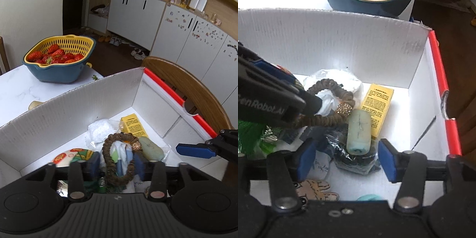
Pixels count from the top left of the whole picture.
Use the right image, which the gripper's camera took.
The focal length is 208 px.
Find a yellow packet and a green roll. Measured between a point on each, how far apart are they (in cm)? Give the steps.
Yellow packet: pixel (377, 108), depth ≈ 24.0 cm
Green roll: pixel (359, 132), depth ≈ 19.6 cm
Offset in the image plane ≈ 3.1 cm
Depth offset = 24.0 - 19.6 = 4.4 cm
Distance = √(offset in the image plane² + depth offset²) = √(3.1² + 4.4²) = 5.4 cm
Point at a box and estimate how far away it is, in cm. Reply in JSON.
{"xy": [416, 69], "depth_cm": 26.9}
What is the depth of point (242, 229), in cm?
4.1
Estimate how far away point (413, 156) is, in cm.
9.4
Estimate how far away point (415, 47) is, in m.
0.244
